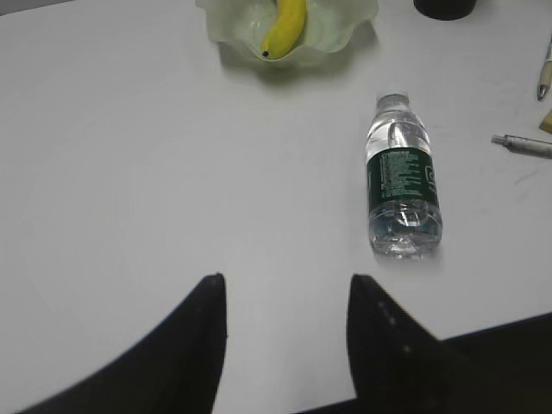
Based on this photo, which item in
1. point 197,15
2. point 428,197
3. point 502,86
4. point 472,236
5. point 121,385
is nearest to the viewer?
point 121,385

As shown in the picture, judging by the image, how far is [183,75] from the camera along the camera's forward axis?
52.4 centimetres

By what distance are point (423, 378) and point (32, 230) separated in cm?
43.8

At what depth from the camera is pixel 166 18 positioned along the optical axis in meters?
0.585

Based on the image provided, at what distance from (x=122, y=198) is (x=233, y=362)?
20.1 centimetres

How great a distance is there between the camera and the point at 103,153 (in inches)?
18.38

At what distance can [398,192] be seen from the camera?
35.0 cm

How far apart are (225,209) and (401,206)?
0.552ft

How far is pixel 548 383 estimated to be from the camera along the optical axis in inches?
12.57

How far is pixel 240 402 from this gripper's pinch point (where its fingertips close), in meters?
0.243

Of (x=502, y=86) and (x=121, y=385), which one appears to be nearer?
(x=121, y=385)

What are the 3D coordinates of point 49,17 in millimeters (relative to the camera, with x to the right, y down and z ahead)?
(-321, -246, 606)

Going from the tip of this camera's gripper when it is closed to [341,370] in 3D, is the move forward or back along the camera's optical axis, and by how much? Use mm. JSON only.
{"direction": "forward", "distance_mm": 213}

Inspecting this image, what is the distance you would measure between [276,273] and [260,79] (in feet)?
0.809

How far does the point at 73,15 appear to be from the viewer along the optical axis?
0.604m

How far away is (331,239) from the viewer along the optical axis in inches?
15.43

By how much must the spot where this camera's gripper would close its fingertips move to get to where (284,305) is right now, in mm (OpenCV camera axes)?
(4, 62, 242)

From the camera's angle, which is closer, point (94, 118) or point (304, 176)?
point (304, 176)

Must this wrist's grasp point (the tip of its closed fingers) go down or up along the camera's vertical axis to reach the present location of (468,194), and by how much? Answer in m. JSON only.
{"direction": "up", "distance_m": 0.032}

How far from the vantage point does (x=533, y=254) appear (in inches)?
14.58

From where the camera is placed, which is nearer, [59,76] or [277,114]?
[277,114]

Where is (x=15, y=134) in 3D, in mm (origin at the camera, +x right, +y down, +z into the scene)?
(-300, -65, 492)

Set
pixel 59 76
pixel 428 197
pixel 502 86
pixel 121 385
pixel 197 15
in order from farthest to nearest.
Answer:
pixel 197 15 → pixel 59 76 → pixel 502 86 → pixel 428 197 → pixel 121 385

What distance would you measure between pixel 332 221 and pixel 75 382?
254 mm

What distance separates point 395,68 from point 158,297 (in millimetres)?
364

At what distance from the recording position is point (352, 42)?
532mm

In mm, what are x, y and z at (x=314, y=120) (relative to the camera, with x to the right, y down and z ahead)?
(42, -79, 470)
